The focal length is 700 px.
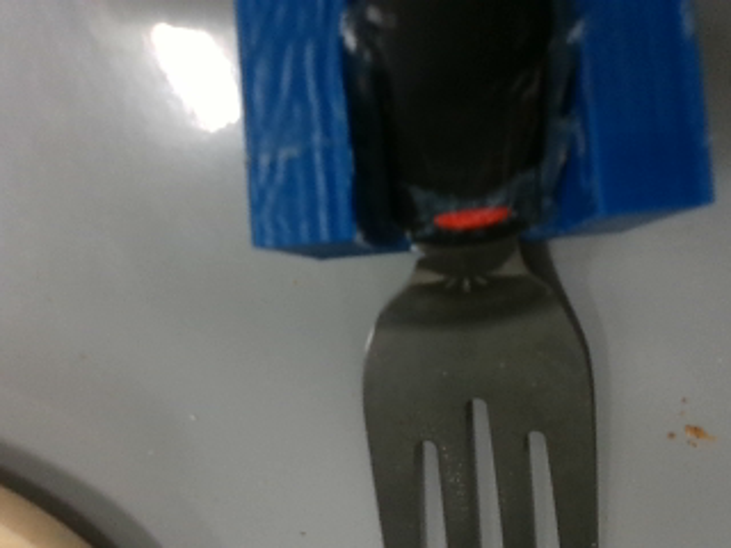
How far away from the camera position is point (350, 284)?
0.428 feet

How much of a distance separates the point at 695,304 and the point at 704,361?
12 mm

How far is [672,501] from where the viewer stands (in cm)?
14.0

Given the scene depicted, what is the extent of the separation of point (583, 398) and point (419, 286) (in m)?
0.038

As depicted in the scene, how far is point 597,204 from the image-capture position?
75 millimetres

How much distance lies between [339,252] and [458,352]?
1.64 inches

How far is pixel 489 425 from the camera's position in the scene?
0.135m

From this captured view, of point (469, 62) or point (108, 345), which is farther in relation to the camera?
point (108, 345)

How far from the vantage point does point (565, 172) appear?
0.286ft

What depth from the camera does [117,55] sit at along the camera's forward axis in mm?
122

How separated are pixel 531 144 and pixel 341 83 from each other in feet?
0.078

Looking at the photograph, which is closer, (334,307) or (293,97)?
(293,97)

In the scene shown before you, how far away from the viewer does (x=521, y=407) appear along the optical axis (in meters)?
0.132

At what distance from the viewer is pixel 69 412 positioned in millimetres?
141

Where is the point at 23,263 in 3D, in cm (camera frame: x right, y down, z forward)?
(-6.7, -0.1, 13.3)

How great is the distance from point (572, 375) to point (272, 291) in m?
0.058

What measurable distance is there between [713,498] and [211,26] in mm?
130

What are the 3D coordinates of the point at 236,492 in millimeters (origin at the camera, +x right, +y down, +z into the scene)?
(-29, 45, 144)

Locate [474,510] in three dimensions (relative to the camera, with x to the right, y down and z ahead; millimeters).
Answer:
(20, 48, 142)

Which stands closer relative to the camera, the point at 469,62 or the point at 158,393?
the point at 469,62

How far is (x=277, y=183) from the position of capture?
3.07 inches
